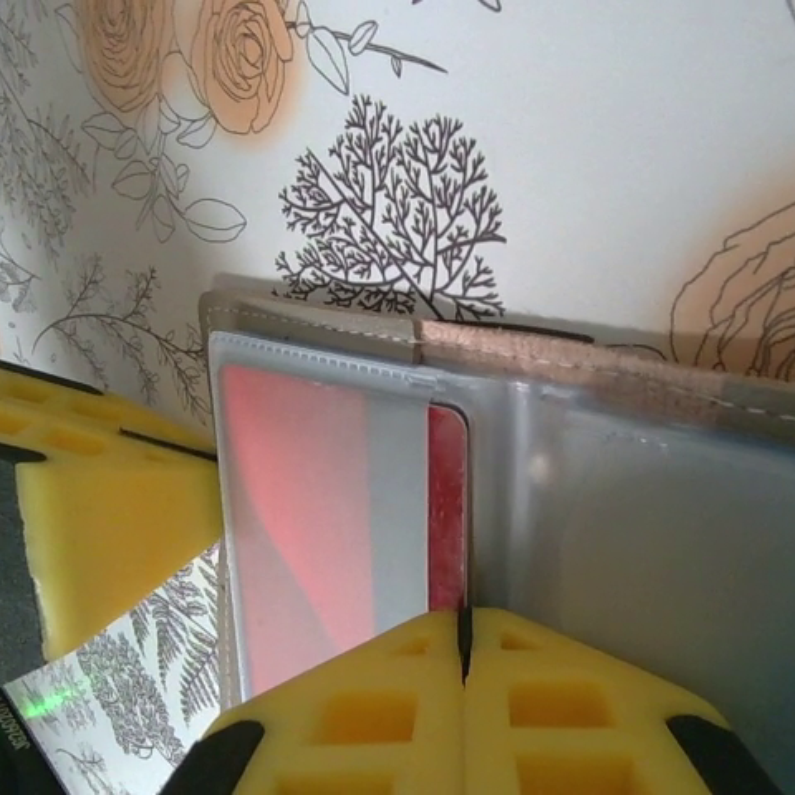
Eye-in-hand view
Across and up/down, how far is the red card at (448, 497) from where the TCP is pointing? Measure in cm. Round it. Translate 0 cm left and 2 cm up.
